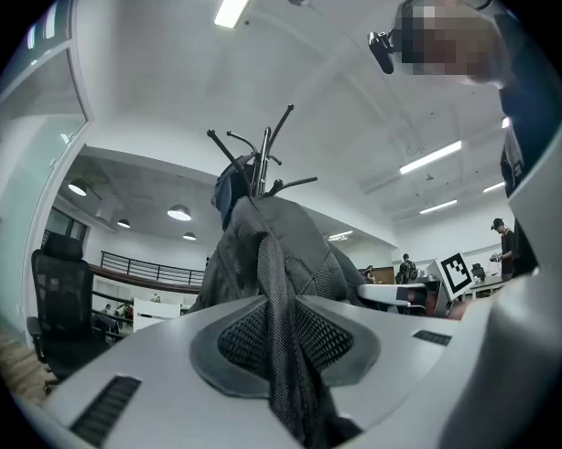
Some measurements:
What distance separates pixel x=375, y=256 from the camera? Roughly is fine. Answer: about 16 feet
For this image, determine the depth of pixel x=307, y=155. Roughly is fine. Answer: about 8 feet
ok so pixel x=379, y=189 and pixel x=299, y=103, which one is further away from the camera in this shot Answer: pixel x=379, y=189
